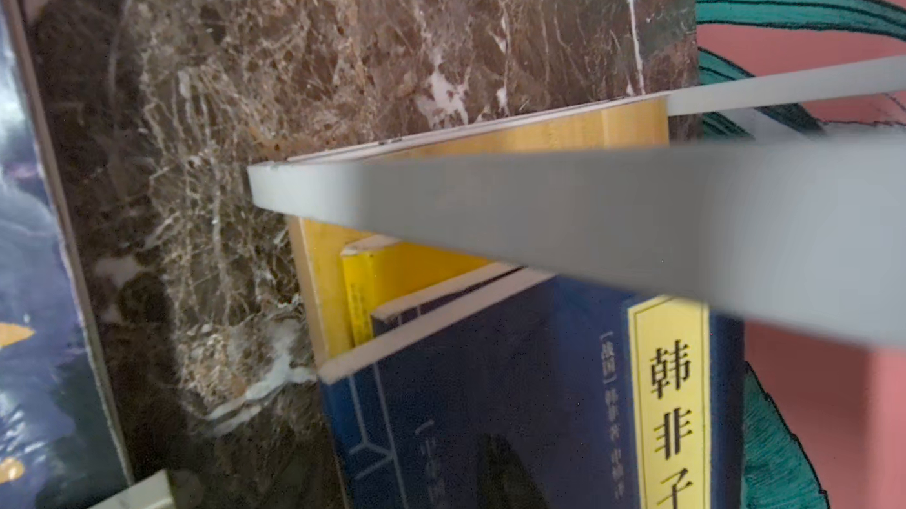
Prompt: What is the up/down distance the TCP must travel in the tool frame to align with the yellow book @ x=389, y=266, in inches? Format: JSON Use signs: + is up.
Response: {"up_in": 1}

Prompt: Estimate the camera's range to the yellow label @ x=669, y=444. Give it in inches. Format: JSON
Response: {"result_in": 5}

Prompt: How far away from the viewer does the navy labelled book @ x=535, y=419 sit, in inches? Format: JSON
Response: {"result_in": 4}

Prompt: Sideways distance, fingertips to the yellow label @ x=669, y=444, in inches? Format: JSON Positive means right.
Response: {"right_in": 3}

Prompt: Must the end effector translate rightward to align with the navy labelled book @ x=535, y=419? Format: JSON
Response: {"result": true}

